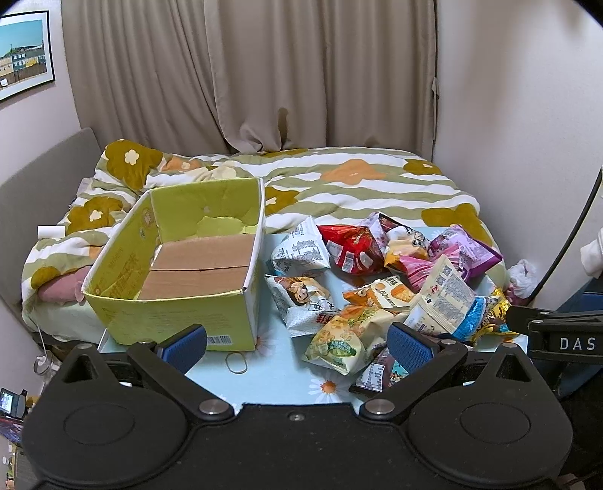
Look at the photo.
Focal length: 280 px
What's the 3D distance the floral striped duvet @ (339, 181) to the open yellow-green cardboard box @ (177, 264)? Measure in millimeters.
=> Straight line: 804 mm.
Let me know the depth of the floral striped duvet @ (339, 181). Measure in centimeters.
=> The depth is 111.7 cm.
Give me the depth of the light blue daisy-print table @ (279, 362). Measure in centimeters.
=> Depth: 36.3 cm.
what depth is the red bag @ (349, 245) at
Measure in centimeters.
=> Looks like 44.5 cm.
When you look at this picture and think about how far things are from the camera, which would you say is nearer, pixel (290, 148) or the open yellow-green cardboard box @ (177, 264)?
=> It looks like the open yellow-green cardboard box @ (177, 264) is nearer.
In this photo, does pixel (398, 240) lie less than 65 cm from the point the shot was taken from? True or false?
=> True.
